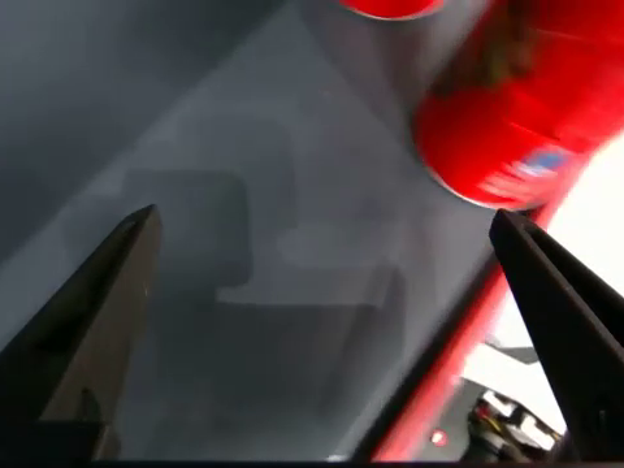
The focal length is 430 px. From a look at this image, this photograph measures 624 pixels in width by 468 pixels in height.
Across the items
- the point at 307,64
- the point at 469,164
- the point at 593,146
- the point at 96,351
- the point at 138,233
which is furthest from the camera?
the point at 307,64

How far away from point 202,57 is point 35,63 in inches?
2.75

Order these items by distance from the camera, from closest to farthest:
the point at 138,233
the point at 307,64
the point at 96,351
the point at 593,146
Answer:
the point at 96,351 < the point at 138,233 < the point at 593,146 < the point at 307,64

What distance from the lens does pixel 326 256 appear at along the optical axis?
0.160m

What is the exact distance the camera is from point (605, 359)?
0.271 ft

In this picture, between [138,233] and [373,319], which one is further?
[373,319]

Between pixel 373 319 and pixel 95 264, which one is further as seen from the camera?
pixel 373 319

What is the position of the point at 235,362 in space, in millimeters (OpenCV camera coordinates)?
(-27, 45, 146)

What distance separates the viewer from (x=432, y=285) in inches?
6.30

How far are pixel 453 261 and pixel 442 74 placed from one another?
70mm

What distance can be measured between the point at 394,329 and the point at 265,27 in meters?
0.140

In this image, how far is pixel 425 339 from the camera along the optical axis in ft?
0.507

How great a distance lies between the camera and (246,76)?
7.15 inches

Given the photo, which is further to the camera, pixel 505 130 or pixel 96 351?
pixel 505 130

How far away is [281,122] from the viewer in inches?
6.93

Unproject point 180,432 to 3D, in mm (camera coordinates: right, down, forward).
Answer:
(-44, 66, 138)

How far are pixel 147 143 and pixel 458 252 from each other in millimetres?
129

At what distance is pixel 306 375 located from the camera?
5.79 inches

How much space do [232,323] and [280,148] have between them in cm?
7.1

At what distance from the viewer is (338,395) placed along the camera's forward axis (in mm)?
145

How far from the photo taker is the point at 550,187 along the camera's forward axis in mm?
163

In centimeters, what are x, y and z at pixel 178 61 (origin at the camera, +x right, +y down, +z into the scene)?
(-5.8, -7.4, 18.1)

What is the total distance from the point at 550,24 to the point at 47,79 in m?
0.182
